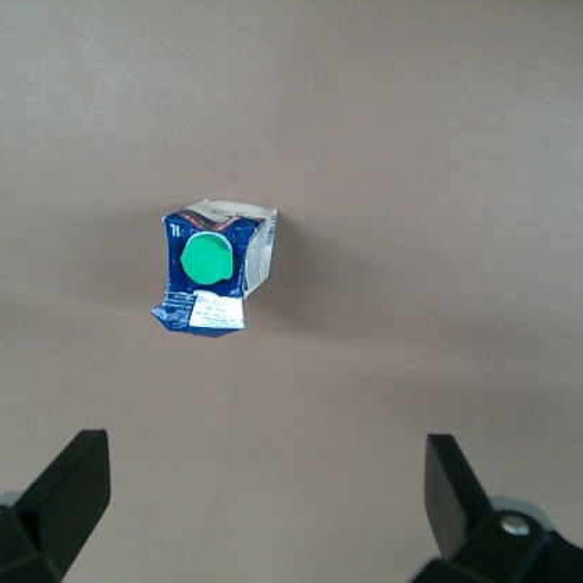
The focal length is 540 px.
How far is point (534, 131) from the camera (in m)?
0.524
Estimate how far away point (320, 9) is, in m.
0.508
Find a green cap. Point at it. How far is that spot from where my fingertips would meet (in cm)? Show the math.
Where the fingertips would meet: pixel (272, 447), depth ~ 16.4 cm
Green cap: pixel (208, 256), depth ~ 34.7 cm
Ahead = object depth - fingertip depth = 34.7 - 16.4 = 18.3 cm
Right of the fingertips ~ -5.4 cm
Down from the fingertips ~ -5.6 cm
Distance = sqrt(ahead**2 + right**2 + down**2) = sqrt(18.3**2 + (-5.4)**2 + (-5.6)**2) = 19.9 cm
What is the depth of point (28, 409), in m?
0.567
